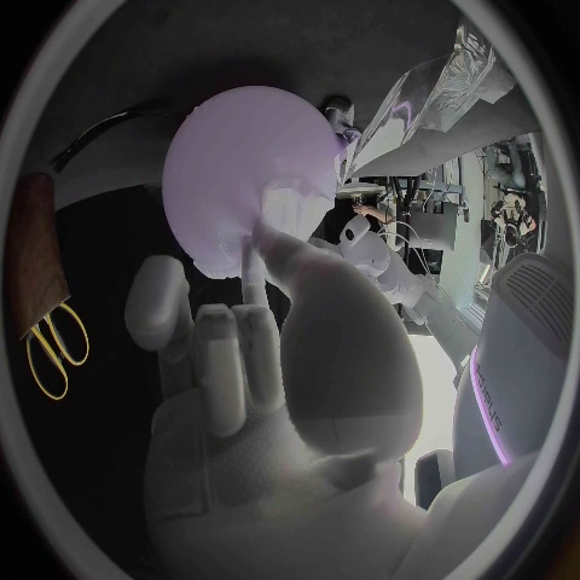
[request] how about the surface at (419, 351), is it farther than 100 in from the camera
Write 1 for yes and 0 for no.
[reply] 0
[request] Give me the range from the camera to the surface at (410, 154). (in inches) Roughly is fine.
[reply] 10 in
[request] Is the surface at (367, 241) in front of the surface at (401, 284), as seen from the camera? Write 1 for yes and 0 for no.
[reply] 1
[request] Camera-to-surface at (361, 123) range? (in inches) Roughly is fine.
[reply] 7 in
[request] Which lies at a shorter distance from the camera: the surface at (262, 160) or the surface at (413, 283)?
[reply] The surface at (262, 160)
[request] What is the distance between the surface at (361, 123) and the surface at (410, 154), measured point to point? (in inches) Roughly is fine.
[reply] 8 in
